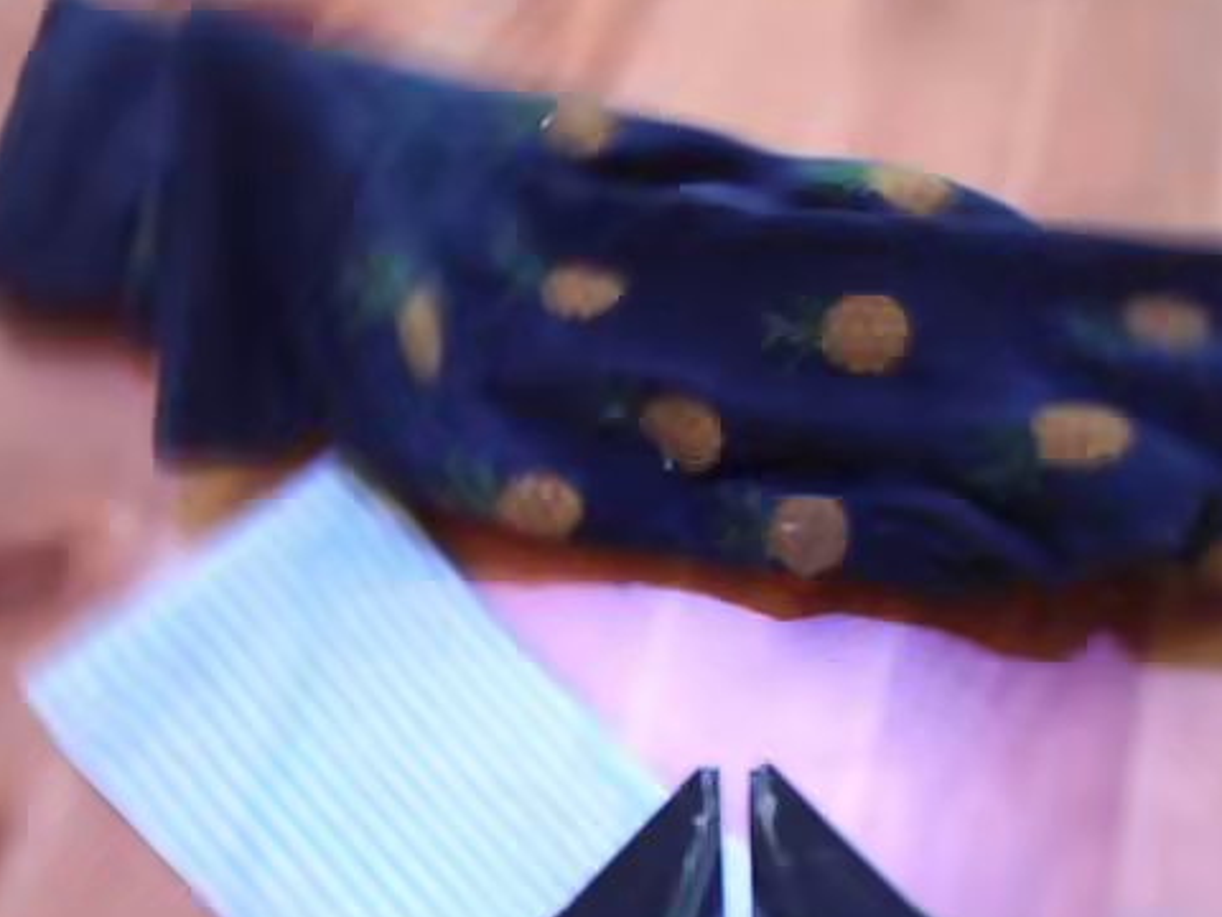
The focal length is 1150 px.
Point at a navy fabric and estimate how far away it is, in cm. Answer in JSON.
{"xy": [581, 322], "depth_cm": 21.6}
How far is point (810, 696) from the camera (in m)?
0.214
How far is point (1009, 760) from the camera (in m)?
0.213
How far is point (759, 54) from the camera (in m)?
0.271
